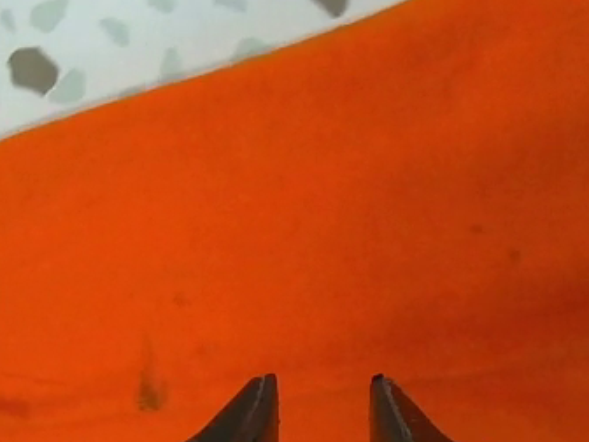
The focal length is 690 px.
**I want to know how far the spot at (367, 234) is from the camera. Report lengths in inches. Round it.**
That's 8 in.

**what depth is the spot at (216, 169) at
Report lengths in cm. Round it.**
Somewhere near 23 cm.

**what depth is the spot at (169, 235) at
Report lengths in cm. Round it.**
About 24 cm from the camera.

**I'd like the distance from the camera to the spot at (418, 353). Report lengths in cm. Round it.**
Somewhere near 21 cm.

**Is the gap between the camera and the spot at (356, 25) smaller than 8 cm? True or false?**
False.

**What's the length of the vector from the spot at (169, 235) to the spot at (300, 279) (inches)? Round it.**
My estimate is 2 in.

